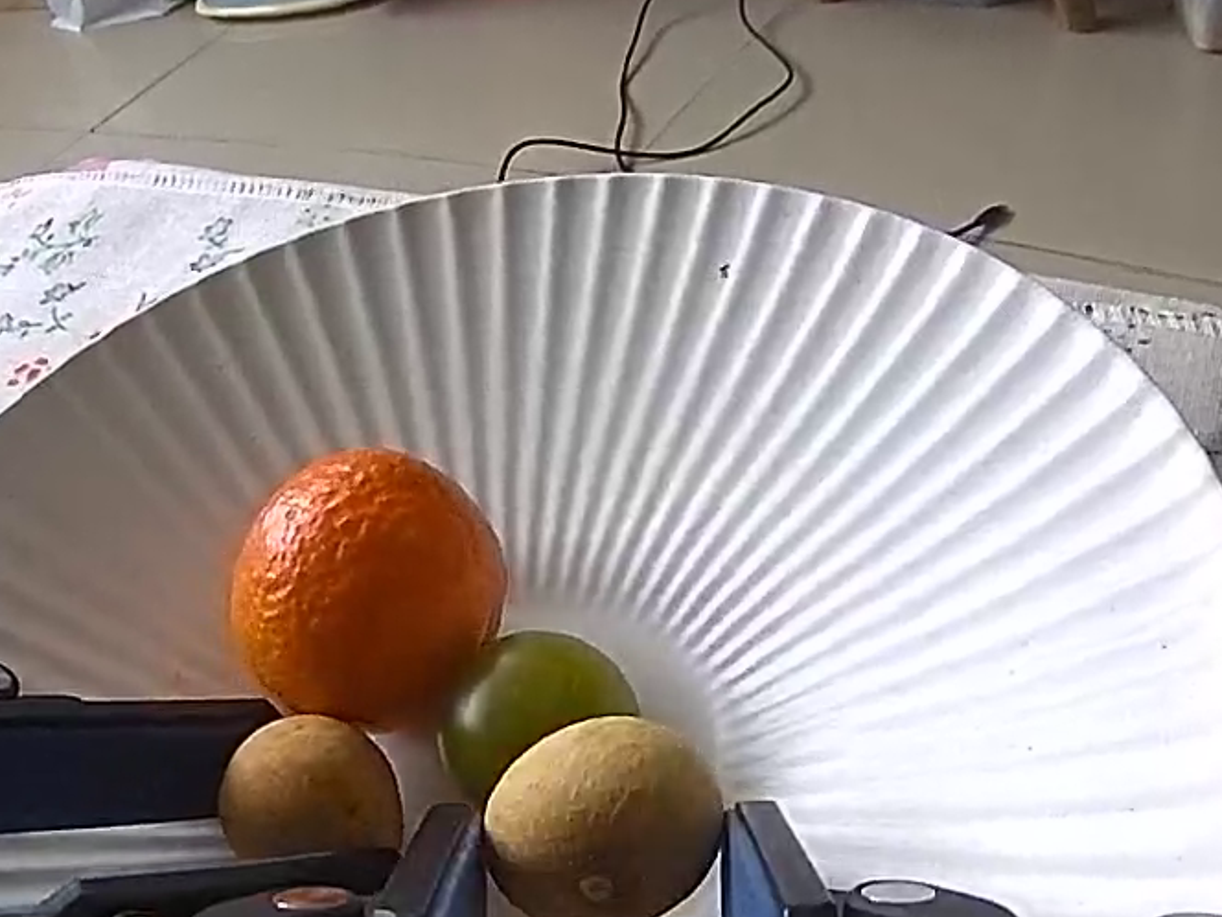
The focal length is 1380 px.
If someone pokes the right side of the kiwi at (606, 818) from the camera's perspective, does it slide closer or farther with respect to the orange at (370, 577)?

closer

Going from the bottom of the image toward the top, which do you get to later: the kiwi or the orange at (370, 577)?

the orange

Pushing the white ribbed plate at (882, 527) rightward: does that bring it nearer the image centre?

no

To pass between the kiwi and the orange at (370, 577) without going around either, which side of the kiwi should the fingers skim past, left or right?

left

